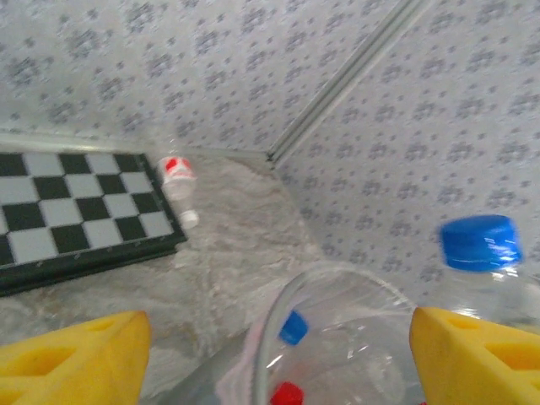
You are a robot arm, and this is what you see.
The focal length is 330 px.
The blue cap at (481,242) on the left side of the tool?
No.
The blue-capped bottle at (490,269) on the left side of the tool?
No.
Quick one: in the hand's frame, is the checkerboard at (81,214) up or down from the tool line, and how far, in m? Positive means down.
0.131
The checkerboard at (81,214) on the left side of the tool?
Yes.
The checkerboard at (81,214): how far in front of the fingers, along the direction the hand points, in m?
0.316
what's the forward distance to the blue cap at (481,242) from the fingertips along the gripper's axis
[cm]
5.2
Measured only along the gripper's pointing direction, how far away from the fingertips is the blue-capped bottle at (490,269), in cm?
5.0
